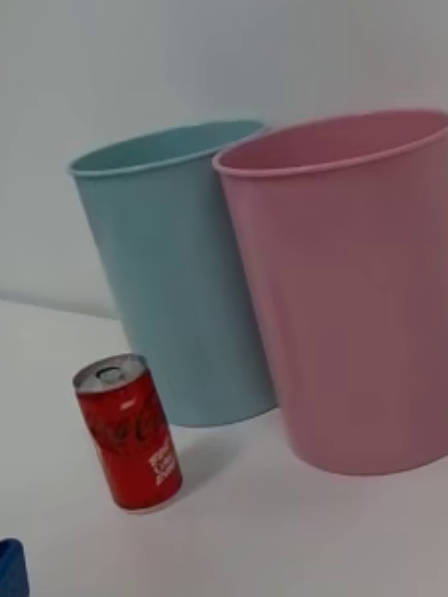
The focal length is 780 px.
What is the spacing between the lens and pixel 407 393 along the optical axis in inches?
19.74

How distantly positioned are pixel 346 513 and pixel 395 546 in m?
0.048

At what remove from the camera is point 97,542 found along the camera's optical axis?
0.533 metres

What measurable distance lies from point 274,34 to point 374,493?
36.2 centimetres

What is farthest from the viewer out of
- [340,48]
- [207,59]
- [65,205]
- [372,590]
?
[65,205]

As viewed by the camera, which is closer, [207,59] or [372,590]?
[372,590]

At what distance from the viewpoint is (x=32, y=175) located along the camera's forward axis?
92.3cm

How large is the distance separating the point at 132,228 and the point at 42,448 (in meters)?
0.219

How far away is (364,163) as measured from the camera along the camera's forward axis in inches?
17.11

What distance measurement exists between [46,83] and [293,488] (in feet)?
1.702

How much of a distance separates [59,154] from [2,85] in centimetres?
10.1

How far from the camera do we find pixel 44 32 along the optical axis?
2.631ft

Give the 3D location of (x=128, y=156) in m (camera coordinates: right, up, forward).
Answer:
(-0.082, 0.124, 0.697)

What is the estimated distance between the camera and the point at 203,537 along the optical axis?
1.677ft

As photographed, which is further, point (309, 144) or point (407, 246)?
point (309, 144)

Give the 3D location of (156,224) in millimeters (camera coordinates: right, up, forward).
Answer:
(-48, 54, 580)

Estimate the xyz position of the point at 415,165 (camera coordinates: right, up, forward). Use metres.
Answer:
(0.112, 0.078, 0.447)

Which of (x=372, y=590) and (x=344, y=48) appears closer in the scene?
(x=372, y=590)

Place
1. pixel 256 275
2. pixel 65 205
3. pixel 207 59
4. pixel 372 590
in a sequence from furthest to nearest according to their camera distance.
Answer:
pixel 65 205, pixel 207 59, pixel 256 275, pixel 372 590

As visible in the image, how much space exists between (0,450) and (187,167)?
1.013 ft

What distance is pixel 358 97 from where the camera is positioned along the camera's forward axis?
589mm

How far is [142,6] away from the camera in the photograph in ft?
2.296

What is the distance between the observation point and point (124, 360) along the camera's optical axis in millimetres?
557
